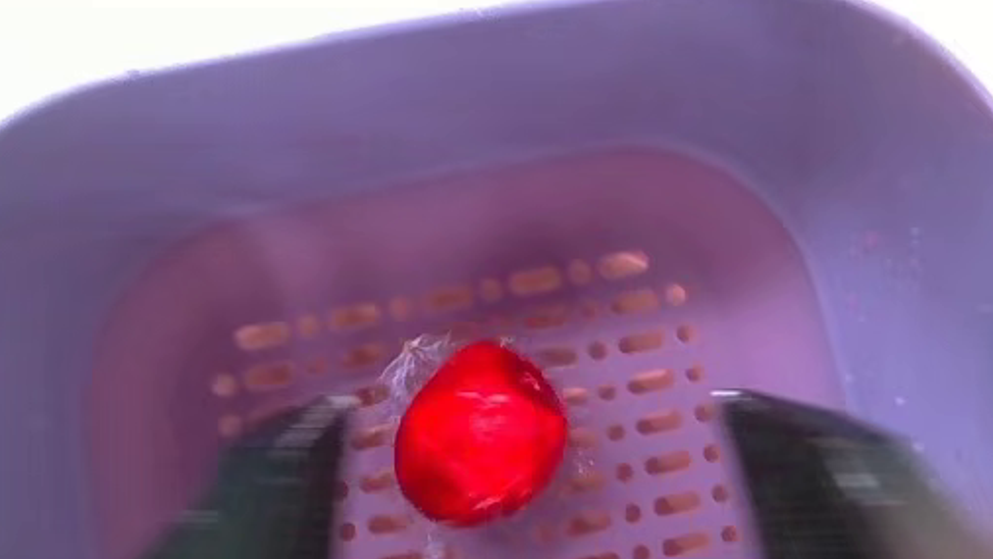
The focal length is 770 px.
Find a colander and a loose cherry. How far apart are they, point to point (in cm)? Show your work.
Colander: pixel (489, 101), depth ≈ 10.5 cm
Loose cherry: pixel (477, 432), depth ≈ 12.0 cm
Offset in the image plane ≈ 4.7 cm
Depth offset = 12.0 − 10.5 = 1.5 cm
Straight-line distance = √(offset in the image plane² + depth offset²) = √(4.7² + 1.5²) = 4.9 cm
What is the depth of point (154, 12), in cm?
16.0
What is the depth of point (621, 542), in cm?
14.6
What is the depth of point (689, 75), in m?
0.108
